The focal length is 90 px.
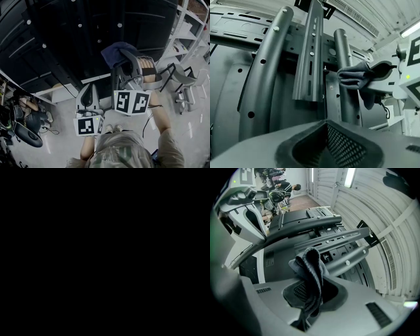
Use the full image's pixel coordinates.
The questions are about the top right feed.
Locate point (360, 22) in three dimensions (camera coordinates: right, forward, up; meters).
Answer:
(0.774, 1.230, 1.062)

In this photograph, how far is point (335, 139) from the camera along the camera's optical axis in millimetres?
87

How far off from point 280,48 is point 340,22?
1.532m

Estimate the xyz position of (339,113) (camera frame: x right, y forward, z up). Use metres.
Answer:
(0.081, 0.288, -0.099)

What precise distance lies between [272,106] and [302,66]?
130 millimetres

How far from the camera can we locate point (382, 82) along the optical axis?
14.1 centimetres

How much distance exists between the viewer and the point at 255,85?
13.6cm

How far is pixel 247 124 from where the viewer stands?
0.373ft

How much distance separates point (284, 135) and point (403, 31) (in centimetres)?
223.4

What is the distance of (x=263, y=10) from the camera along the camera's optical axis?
1320 mm

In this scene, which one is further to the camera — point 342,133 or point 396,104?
point 396,104

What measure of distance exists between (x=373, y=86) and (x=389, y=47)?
2877mm

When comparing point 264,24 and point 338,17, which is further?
point 338,17

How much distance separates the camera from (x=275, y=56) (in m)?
0.172

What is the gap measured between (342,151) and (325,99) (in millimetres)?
207

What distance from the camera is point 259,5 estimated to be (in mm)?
1228

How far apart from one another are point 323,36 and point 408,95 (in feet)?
1.049

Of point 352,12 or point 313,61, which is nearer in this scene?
point 313,61

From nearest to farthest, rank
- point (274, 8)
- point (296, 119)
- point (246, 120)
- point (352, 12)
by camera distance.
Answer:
1. point (246, 120)
2. point (296, 119)
3. point (352, 12)
4. point (274, 8)

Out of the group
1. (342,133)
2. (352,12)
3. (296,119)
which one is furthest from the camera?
(352,12)

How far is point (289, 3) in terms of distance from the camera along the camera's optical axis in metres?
1.240

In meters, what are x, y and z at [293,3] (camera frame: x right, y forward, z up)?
(-0.416, 1.253, 1.409)

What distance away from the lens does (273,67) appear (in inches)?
6.42
